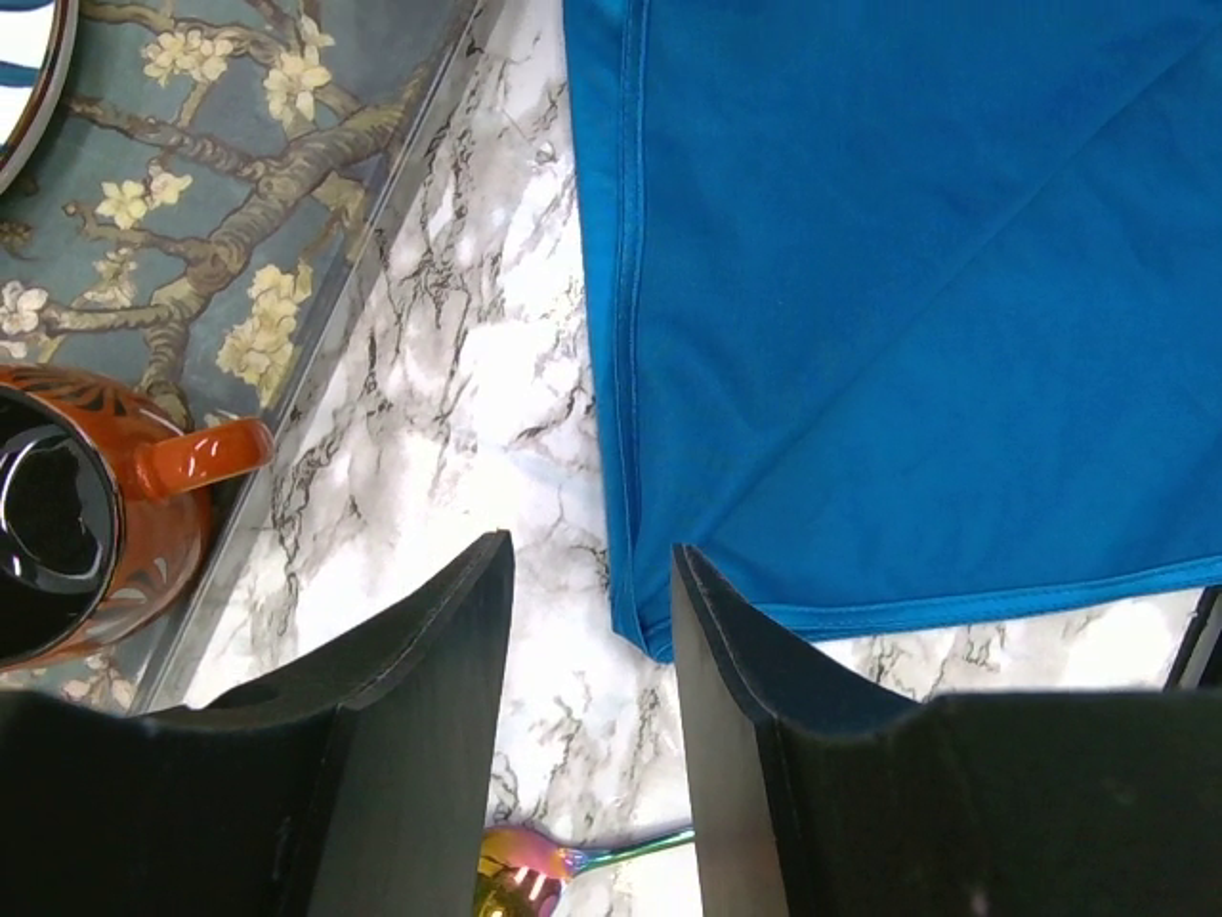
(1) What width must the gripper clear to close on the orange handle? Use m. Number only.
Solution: 0.013
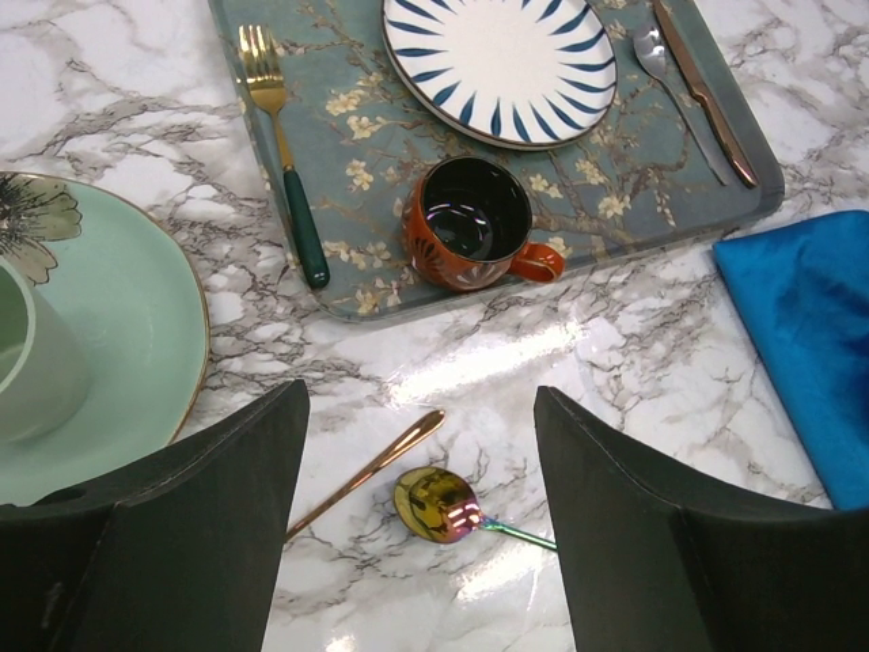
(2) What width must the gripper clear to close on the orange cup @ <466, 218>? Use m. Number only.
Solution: 0.081
